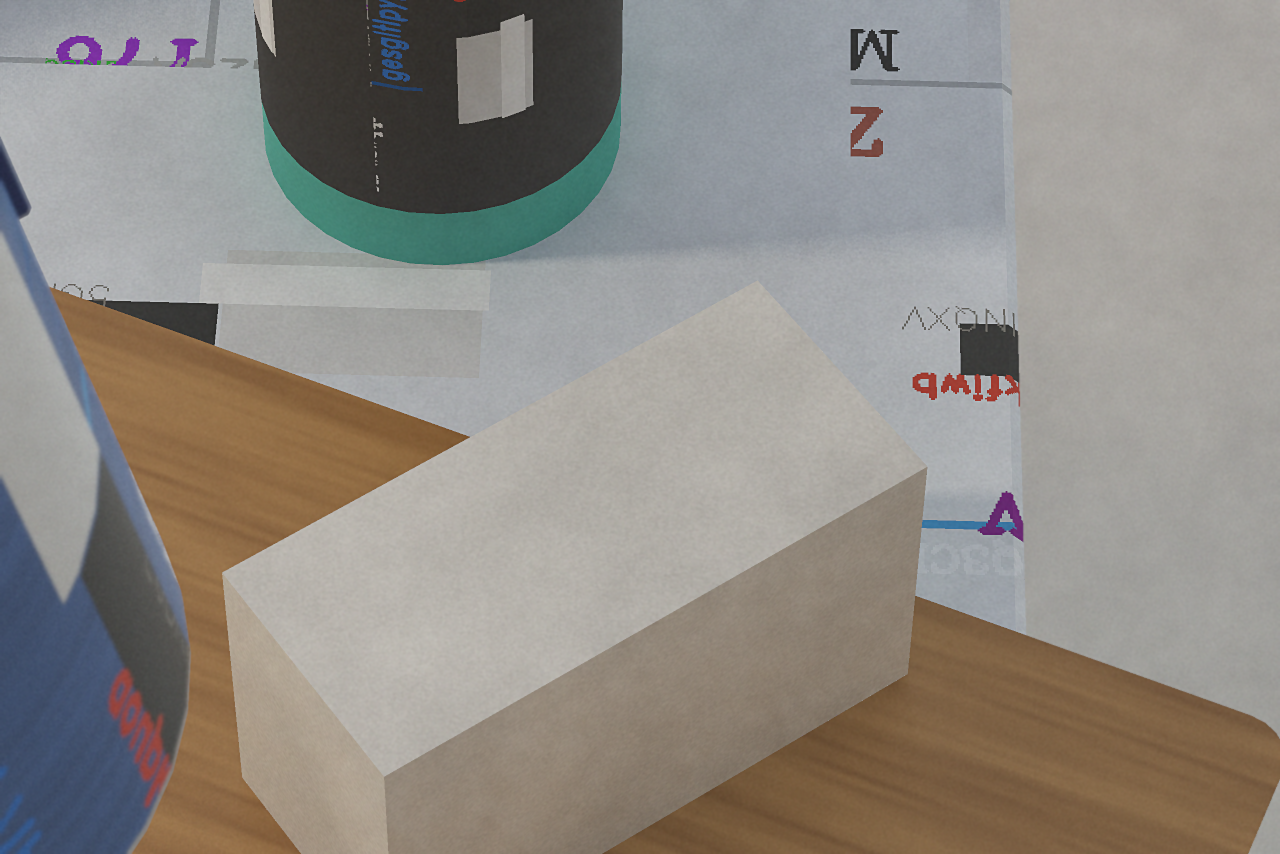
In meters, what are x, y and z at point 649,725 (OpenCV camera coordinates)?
(0.002, 0.049, 0.814)

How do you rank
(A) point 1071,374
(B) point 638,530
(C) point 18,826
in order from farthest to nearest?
1. (A) point 1071,374
2. (B) point 638,530
3. (C) point 18,826

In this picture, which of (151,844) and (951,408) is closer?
(151,844)

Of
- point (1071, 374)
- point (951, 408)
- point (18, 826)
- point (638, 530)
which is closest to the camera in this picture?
point (18, 826)

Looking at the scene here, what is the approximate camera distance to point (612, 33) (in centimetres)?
89.6

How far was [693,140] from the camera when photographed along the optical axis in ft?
3.060

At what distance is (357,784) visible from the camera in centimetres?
78.7

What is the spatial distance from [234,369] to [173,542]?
40 mm

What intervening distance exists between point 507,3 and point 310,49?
0.040m

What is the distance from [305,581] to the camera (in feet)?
2.610

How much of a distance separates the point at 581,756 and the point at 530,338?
0.392ft

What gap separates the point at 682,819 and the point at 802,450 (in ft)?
0.235

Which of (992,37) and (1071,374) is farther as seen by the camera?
(1071,374)

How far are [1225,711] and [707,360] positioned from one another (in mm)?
113

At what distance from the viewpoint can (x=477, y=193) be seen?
89.8 centimetres

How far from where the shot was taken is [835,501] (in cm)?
80.6

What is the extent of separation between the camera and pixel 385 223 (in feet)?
2.973

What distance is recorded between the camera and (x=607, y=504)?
80.5 cm

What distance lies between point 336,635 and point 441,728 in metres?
0.025

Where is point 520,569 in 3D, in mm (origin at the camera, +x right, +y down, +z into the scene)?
(-19, 23, 797)

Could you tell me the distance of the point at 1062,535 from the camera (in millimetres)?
1856

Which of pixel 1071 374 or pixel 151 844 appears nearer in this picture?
pixel 151 844

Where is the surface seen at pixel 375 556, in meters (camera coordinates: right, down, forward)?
(-0.043, 0.021, 0.799)
